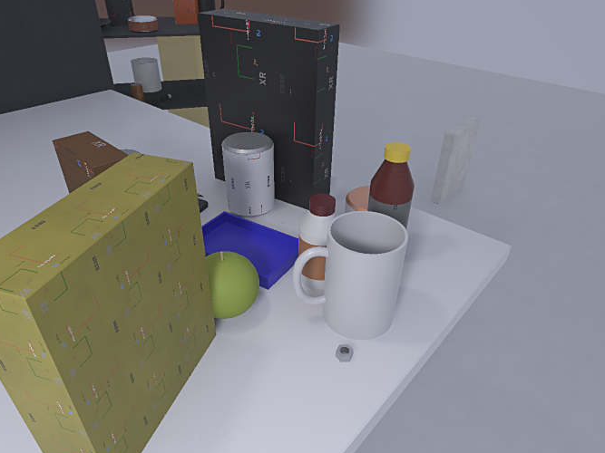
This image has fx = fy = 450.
* **depth at the tray at pixel x=252, y=245:** 618 mm
* **the tray at pixel x=252, y=245 distance from the can at pixel x=248, y=173:** 104 mm
* **the surface at x=154, y=384 z distance from camera:** 371 mm
* **the can at pixel x=248, y=173 depth from viewpoint:** 639 mm
* **measured distance the mug at pixel x=357, y=275 to the surface at x=100, y=37:** 1039 mm
